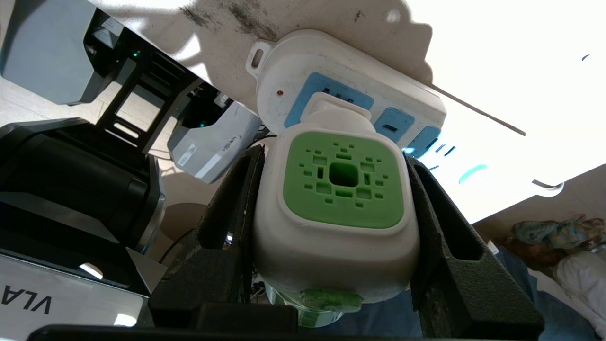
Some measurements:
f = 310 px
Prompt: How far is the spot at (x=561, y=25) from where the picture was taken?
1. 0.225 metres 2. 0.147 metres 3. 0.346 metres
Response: 2.

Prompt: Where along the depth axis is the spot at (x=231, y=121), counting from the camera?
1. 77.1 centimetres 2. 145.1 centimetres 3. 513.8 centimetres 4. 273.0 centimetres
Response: 1.

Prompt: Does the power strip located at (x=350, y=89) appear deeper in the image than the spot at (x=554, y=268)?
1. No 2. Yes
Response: 1.

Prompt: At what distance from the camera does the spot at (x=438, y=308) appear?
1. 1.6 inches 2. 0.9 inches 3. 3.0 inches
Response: 3.

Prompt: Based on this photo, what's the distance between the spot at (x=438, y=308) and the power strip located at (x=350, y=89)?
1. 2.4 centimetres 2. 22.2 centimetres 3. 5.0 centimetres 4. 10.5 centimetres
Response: 4.

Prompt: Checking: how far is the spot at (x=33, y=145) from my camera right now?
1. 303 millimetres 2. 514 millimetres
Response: 1.

